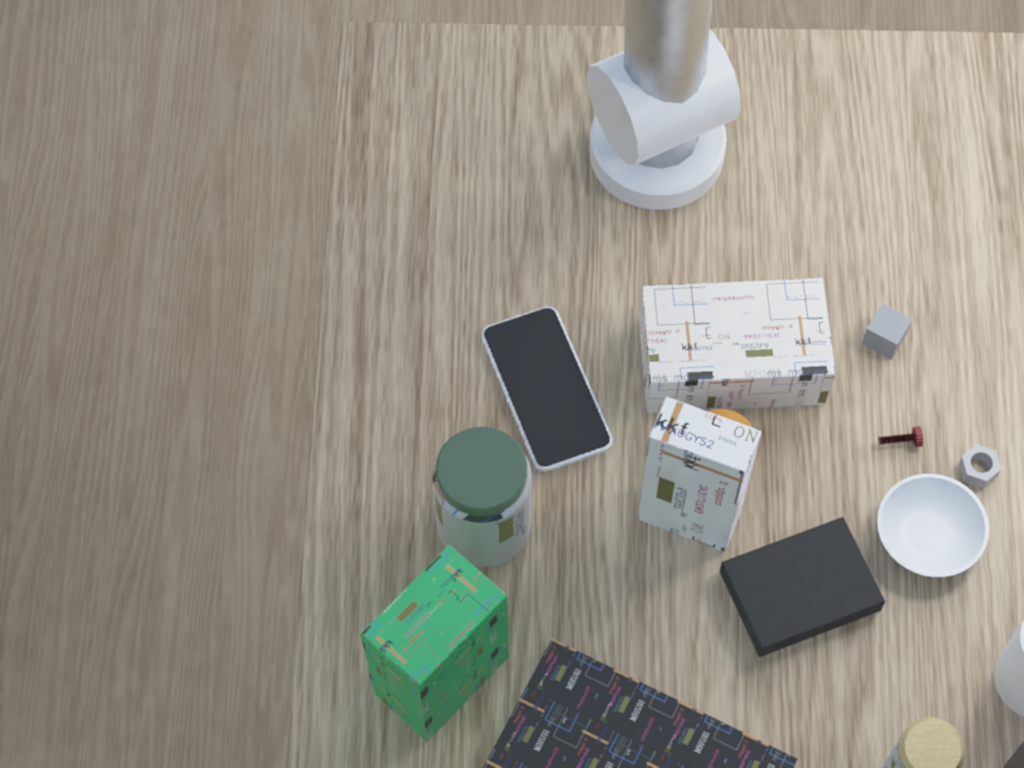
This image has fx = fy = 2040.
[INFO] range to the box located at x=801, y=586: 5.9 ft
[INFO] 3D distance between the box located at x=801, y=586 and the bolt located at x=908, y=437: 0.6 ft
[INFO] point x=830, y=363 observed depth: 6.1 ft
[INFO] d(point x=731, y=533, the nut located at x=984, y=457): 0.8 ft
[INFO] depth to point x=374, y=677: 5.7 ft
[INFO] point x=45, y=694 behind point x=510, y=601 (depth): 2.3 ft
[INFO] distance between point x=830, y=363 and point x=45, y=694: 3.8 ft
